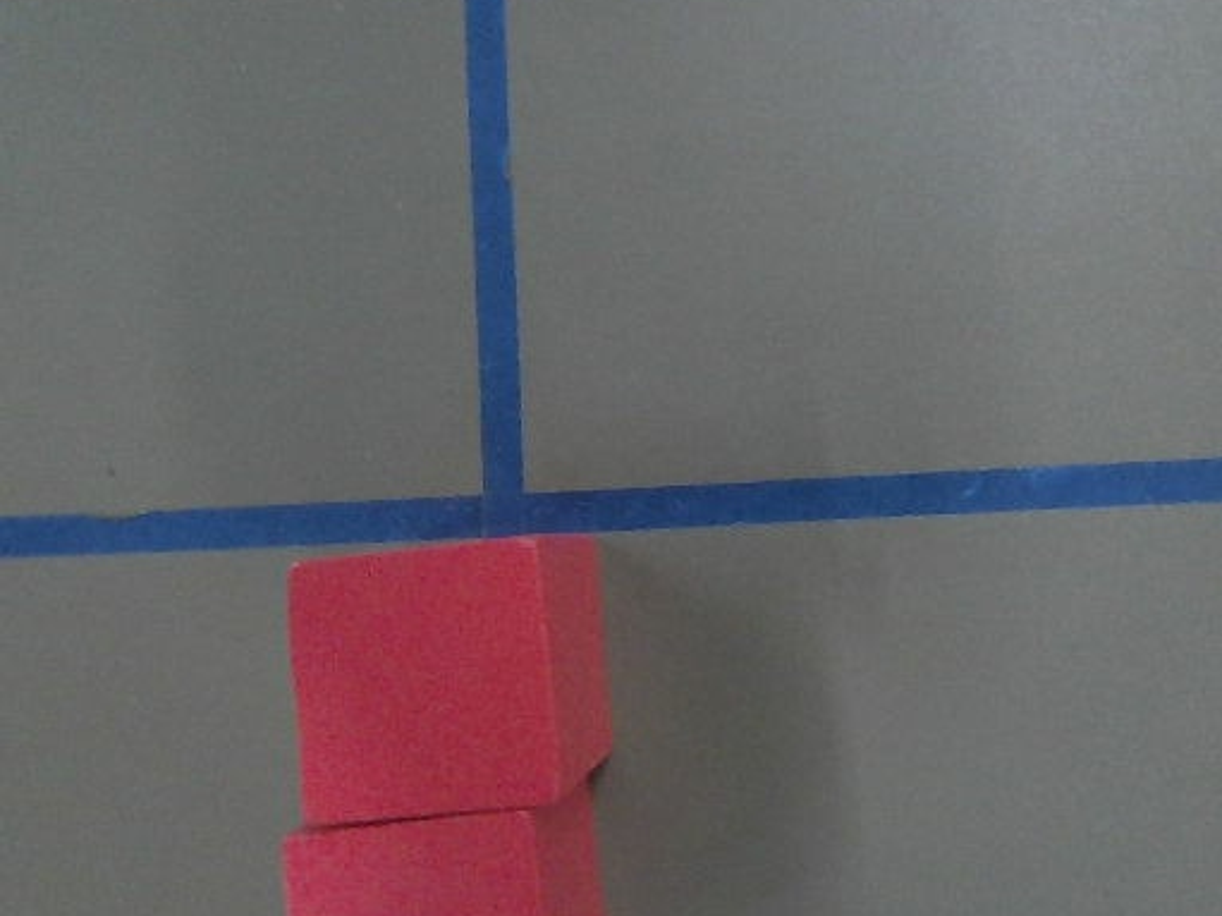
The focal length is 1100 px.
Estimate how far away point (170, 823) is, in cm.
26.2
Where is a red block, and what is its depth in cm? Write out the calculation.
Position in the image: (448, 663)
Endpoints: (438, 549), (461, 812)
Size in pixels = sqrt((461 - 438)^2 + (812 - 549)^2) = 264 px
Physical size: about 5.0 cm
Depth = focal length * physical size / size in pixels = 1100 * 5.0 / 264 = 20.8 cm
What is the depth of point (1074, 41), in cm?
26.3
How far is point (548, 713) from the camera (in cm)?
21.0
